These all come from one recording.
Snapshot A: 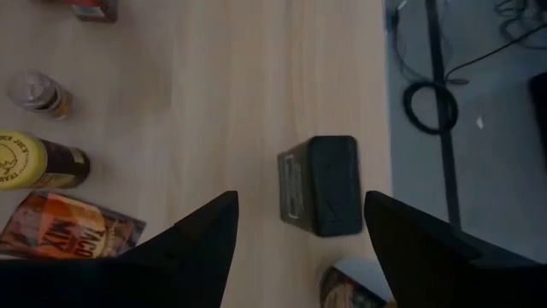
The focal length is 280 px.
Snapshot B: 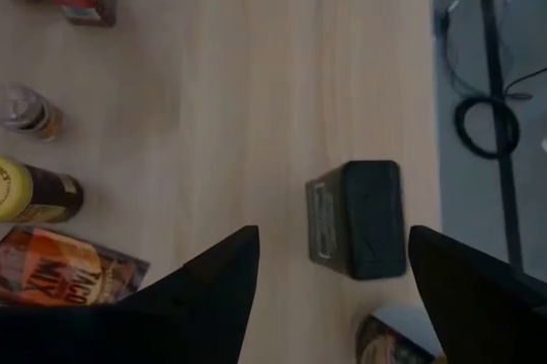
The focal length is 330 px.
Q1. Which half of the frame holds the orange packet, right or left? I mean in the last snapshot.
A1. left

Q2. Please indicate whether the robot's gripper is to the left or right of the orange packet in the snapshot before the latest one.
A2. right

